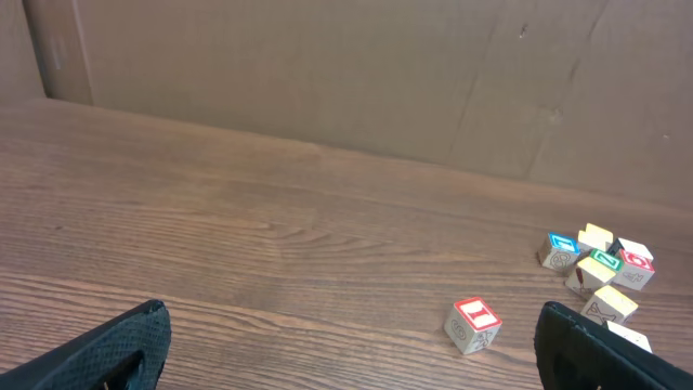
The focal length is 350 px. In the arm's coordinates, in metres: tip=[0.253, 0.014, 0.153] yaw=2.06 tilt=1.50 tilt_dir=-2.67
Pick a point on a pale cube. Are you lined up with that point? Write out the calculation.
Pale cube: pixel (472, 324)
Going straight down, the gripper lands: below the image
Error right in the image ≈ 0.125 m
Error up in the image ≈ 0.124 m
Image right, in the arm's axes = (cos(yaw), sin(yaw)) = (cos(2.06), sin(2.06)) = (-0.470, 0.883)
Image up, in the arm's axes = (-sin(yaw), cos(yaw)) = (-0.883, -0.470)
Move = error right × image right + error up × image up = 0.125 × (-0.470, 0.883) + 0.124 × (-0.883, -0.470) = (-0.168, 0.052) m
New position = tip + move = (0.253, 0.014) + (-0.168, 0.052) = (0.085, 0.066) m
Distance to move = √((-0.168)² + 0.052²) = 0.176 m
Lined up (within 0.02 m)? 0.176 ≥ 0.02, so no
